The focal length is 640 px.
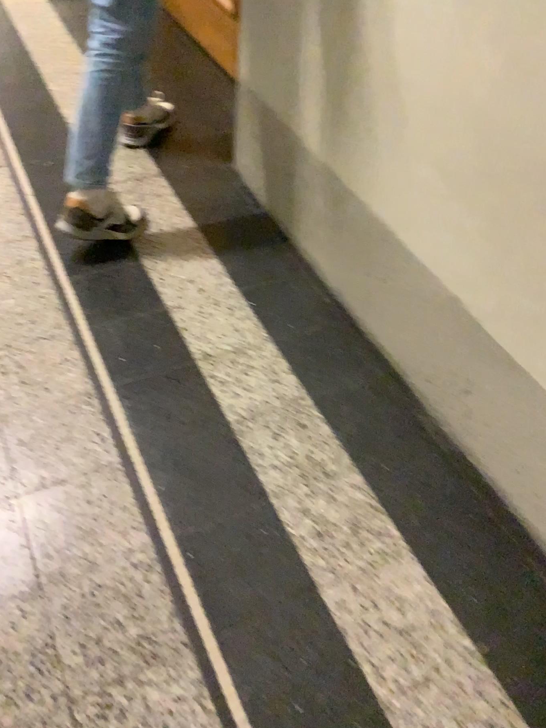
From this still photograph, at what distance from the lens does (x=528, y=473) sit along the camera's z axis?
4.08ft

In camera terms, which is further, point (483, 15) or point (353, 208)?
point (353, 208)

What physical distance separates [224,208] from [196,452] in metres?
0.91

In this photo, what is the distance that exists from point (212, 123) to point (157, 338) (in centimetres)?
113

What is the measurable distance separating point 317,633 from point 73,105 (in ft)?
6.70

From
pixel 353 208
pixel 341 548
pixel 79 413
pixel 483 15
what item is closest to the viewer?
pixel 483 15

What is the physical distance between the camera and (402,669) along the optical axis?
3.54 feet

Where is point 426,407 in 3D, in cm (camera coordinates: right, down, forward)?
(36, 10, 149)

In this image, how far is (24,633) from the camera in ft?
3.49

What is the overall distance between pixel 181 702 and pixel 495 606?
1.88 feet

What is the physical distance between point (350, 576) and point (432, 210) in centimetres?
73

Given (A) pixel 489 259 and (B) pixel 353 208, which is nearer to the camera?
(A) pixel 489 259

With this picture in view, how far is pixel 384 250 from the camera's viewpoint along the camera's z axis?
151 cm

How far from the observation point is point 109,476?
1.28 meters

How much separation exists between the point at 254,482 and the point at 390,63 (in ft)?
2.95

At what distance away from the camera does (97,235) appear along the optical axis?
173 cm

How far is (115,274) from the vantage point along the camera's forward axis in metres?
1.71

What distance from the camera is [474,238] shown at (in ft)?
3.89

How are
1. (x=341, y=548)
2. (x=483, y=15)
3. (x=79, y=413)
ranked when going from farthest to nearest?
(x=79, y=413) → (x=341, y=548) → (x=483, y=15)

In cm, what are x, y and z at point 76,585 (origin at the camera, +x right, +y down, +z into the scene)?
(-34, 39, 112)

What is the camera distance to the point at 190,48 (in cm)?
265

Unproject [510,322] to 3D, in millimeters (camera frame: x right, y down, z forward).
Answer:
(425, -74, 1146)

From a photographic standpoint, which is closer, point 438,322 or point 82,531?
point 82,531
